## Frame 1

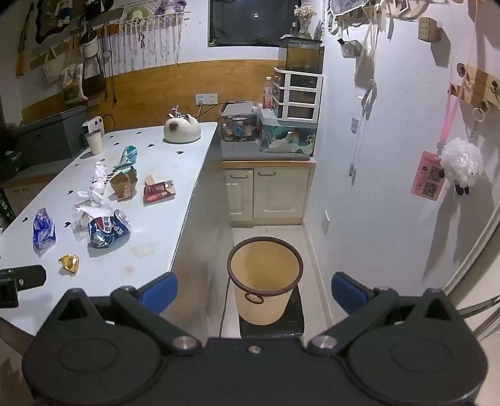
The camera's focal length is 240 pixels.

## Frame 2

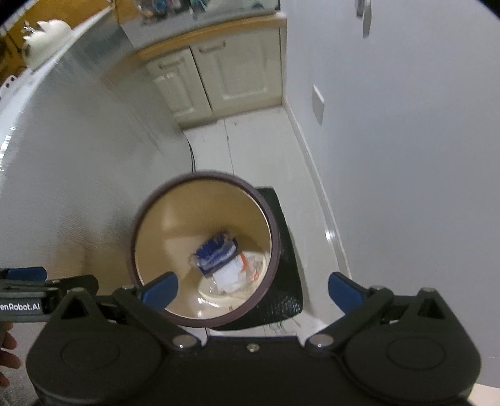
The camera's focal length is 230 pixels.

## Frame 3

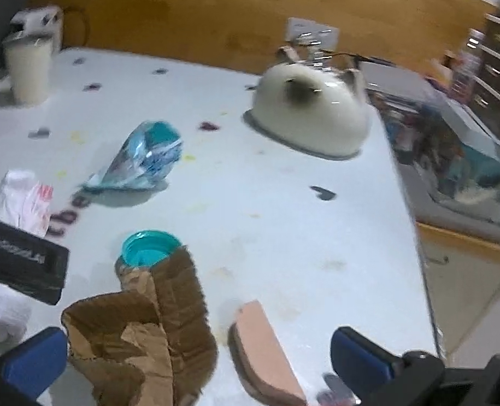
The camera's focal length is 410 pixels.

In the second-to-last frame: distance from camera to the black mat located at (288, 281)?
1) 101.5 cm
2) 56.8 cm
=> 2) 56.8 cm
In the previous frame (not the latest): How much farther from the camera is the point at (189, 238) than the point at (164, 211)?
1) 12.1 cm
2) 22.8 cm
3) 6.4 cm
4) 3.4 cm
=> 1) 12.1 cm
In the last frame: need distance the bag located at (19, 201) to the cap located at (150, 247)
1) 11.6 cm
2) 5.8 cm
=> 1) 11.6 cm
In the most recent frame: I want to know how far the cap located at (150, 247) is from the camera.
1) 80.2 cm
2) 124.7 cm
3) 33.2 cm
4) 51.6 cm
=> 3) 33.2 cm
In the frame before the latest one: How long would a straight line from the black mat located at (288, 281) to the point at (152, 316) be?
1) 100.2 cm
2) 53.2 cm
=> 2) 53.2 cm
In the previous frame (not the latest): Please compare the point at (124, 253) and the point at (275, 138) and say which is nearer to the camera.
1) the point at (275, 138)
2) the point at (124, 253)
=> 2) the point at (124, 253)
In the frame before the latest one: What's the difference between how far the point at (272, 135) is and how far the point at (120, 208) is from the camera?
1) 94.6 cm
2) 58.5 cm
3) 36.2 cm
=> 2) 58.5 cm
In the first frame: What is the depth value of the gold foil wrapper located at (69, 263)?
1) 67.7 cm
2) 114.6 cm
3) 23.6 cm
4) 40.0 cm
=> 4) 40.0 cm
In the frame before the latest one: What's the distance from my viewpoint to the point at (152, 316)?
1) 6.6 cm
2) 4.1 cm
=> 1) 6.6 cm
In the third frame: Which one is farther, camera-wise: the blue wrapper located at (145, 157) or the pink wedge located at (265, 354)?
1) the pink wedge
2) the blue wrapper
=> 2) the blue wrapper
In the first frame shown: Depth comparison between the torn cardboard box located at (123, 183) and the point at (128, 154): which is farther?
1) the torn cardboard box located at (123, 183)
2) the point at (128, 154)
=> 2) the point at (128, 154)
